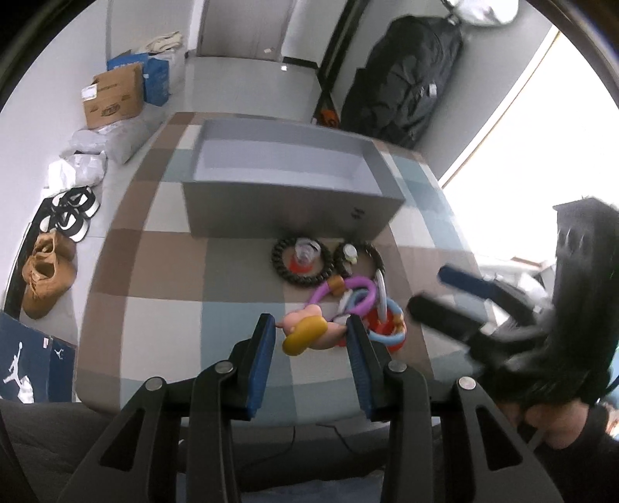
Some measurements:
3D distance between the black backpack at (402,77) and the checkered tablecloth at (162,266): 55.6 cm
the surface at (181,98) ↔ the open grey box at (293,185) distance: 146.0 cm
real distance the surface at (185,220) to the surface at (143,331): 10.3 cm
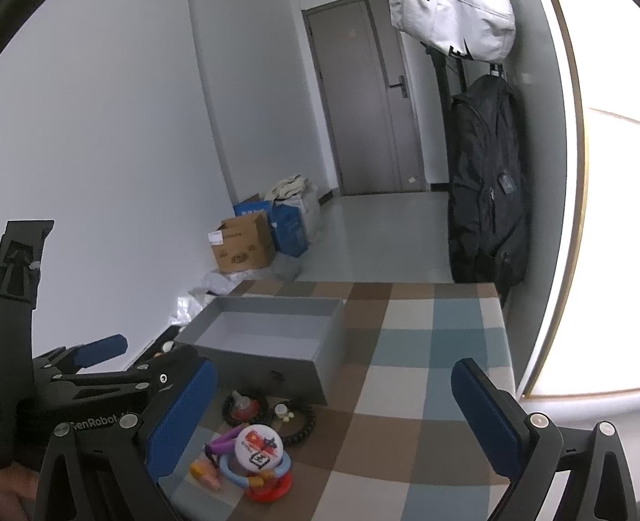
3D distance between the badge at (257,446) and the surface at (176,297): 113.4 cm
the surface at (465,310) ↔ the surface at (264,187) distance: 164.5 cm
real distance the surface at (190,166) to the surface at (428,127): 190.5 cm
